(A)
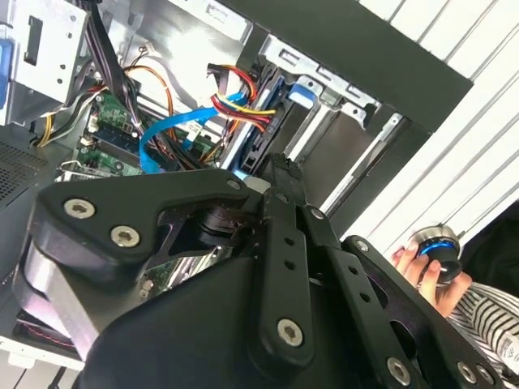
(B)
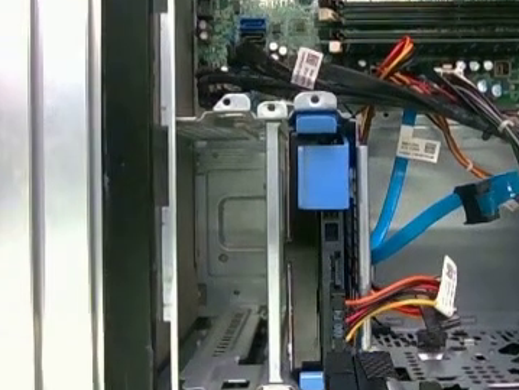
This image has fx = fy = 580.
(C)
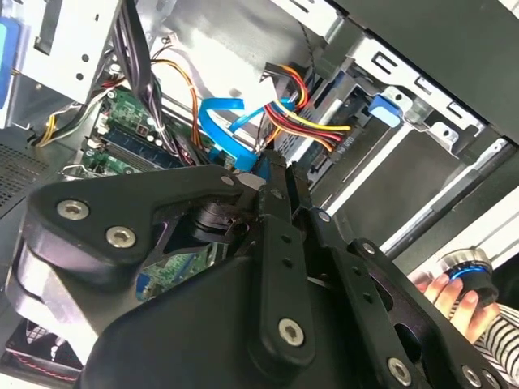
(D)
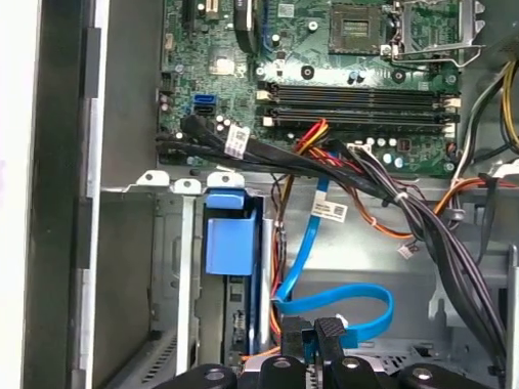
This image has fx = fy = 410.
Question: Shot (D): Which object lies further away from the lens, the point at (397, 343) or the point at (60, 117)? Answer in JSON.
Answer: {"answer": "point at (397, 343)"}

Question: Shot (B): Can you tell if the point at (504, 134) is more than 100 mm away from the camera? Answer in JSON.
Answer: {"answer": true}

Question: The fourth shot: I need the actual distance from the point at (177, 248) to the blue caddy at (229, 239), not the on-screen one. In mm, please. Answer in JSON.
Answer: {"answer_mm": 168}

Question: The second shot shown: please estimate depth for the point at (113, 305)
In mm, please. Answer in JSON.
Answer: {"answer_mm": 226}

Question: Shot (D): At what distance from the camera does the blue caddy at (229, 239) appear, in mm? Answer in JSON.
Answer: {"answer_mm": 192}

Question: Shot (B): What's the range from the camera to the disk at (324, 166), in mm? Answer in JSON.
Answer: {"answer_mm": 234}

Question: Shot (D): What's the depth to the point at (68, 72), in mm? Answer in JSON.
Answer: {"answer_mm": 178}

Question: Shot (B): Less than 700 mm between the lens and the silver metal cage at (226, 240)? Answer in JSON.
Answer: {"answer": true}

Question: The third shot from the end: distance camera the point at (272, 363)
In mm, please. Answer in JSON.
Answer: {"answer_mm": 241}

